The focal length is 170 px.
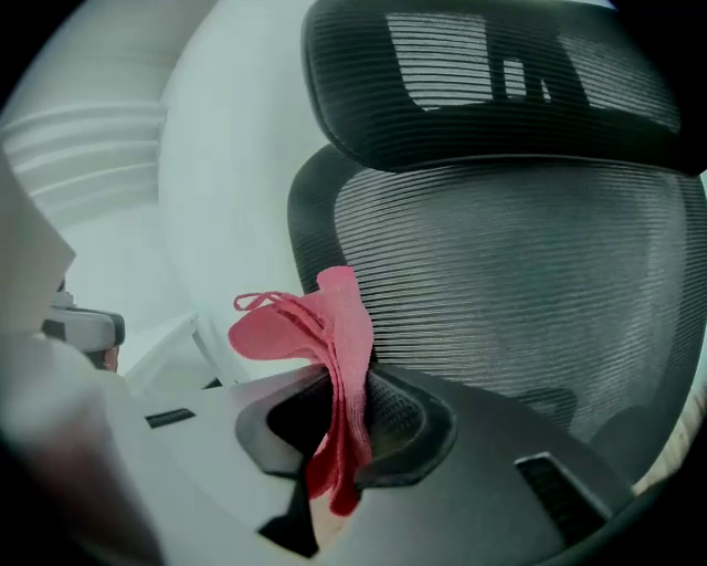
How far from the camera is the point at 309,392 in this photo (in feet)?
0.233

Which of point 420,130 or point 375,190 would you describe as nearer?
point 420,130

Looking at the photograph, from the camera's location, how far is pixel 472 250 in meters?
0.098

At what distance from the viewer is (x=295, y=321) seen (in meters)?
0.108

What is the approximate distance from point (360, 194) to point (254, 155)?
0.288m

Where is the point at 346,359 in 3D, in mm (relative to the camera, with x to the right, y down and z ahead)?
(-4, 43, 86)

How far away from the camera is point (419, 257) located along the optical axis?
0.118 metres

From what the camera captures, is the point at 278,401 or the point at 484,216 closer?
the point at 278,401

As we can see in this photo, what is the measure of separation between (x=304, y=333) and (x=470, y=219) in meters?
0.134

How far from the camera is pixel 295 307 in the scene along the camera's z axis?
4.18 inches

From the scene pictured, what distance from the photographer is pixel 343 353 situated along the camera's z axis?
87 millimetres

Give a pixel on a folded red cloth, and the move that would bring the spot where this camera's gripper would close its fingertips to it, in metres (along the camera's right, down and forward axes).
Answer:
(322, 333), offset (-0.012, -0.021, -0.009)

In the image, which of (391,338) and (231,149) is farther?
(231,149)

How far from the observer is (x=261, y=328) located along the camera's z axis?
0.380 ft

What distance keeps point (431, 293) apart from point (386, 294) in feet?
0.118

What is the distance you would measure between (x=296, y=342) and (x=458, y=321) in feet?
0.379

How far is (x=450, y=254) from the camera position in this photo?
10.6 cm

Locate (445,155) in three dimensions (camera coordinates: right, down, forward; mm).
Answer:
(53, -73, 76)
